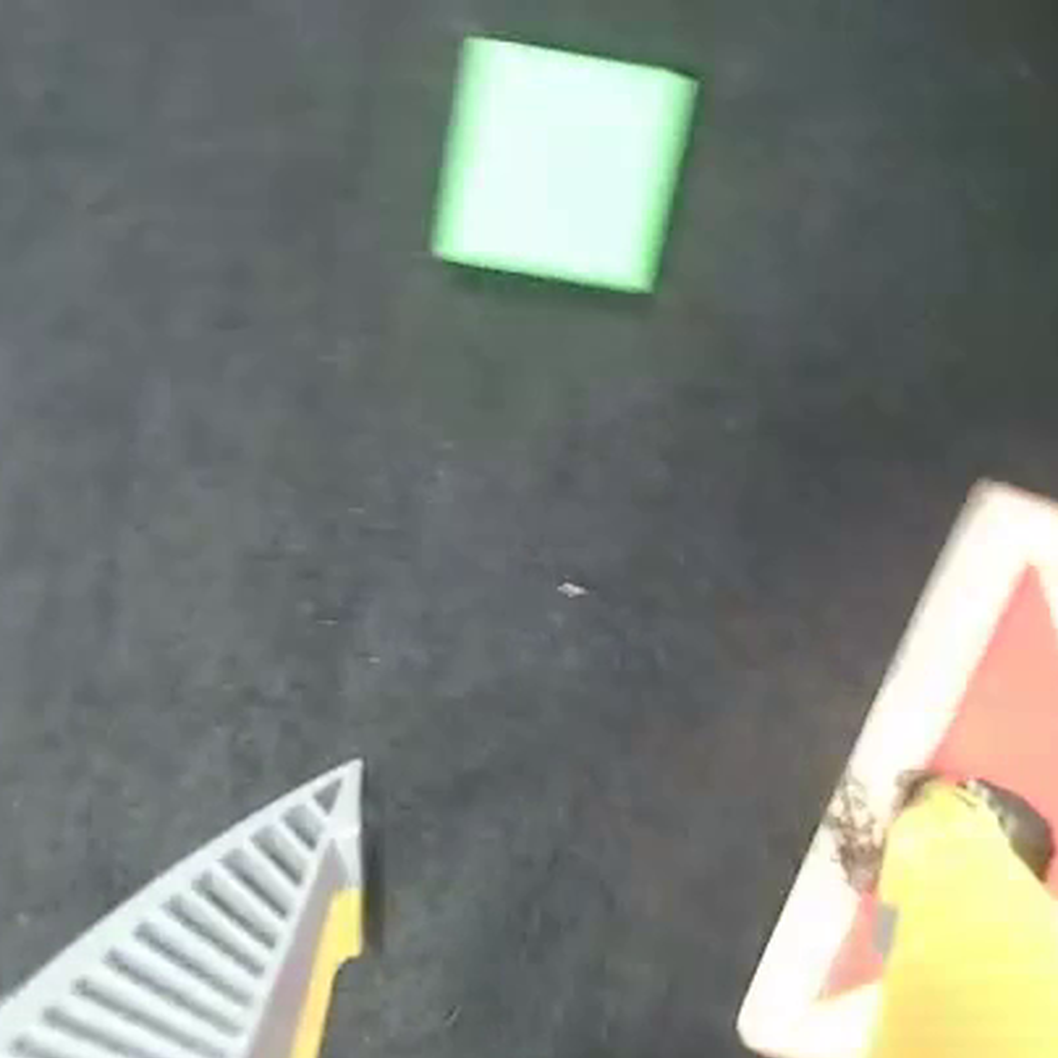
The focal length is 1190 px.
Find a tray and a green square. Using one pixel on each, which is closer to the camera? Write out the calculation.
Tray: at (857, 894), depth ~ 23.3 cm
Green square: at (566, 163), depth ~ 19.4 cm
Comparison: 19.4 < 23.3
Closer to the camera: green square
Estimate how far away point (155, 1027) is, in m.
0.09
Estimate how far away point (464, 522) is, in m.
0.22
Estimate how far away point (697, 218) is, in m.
0.20
